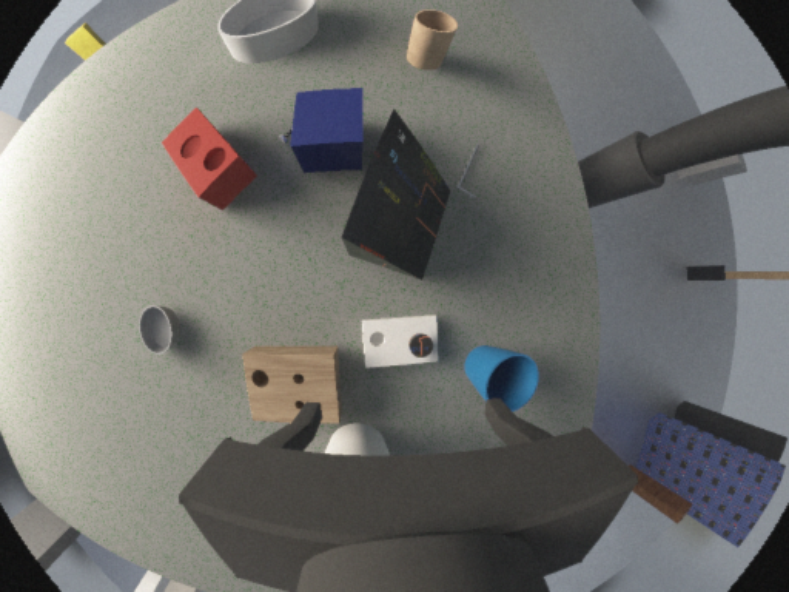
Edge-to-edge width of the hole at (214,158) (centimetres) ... 2 centimetres
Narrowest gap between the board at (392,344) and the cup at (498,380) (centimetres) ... 3 centimetres
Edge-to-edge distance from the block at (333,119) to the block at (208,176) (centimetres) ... 4 centimetres
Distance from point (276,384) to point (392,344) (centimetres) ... 10 centimetres
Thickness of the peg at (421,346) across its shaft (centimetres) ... 2 centimetres
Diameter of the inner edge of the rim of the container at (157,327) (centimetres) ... 4 centimetres
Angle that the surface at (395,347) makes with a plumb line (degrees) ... 90°
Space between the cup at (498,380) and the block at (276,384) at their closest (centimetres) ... 11 centimetres
